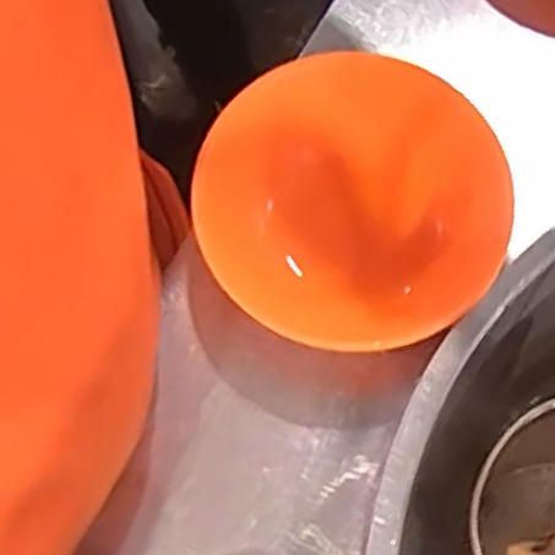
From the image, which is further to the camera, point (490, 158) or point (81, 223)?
point (490, 158)

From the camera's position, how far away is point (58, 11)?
1.068 feet

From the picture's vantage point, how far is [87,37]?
0.351 metres

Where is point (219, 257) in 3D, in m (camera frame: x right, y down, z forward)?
(-0.028, -0.009, 0.452)

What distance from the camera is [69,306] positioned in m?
0.337

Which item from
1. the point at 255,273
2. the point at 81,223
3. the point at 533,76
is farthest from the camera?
the point at 533,76

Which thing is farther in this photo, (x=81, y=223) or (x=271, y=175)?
(x=271, y=175)

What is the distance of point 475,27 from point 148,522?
342mm

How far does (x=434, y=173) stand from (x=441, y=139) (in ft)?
0.059

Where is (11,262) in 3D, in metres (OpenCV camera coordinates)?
(-0.086, -0.004, 0.306)

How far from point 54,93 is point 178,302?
188 mm

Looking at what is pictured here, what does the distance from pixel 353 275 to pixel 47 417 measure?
200 millimetres

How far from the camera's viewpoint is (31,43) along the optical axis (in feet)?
1.013

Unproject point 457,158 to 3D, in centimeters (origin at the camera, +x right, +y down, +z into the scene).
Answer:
(9.4, -6.2, 46.8)

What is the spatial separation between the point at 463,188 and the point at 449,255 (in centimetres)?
3.6

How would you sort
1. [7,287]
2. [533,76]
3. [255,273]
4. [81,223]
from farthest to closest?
[533,76] > [255,273] > [81,223] > [7,287]

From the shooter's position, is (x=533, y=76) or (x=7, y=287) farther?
(x=533, y=76)

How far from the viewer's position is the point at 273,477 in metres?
0.464

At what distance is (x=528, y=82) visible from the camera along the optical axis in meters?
0.537

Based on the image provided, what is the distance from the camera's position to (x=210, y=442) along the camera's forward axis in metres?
0.472

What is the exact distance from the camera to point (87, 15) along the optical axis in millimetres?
350

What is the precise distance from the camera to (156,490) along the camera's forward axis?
46.7 centimetres

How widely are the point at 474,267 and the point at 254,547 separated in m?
0.183
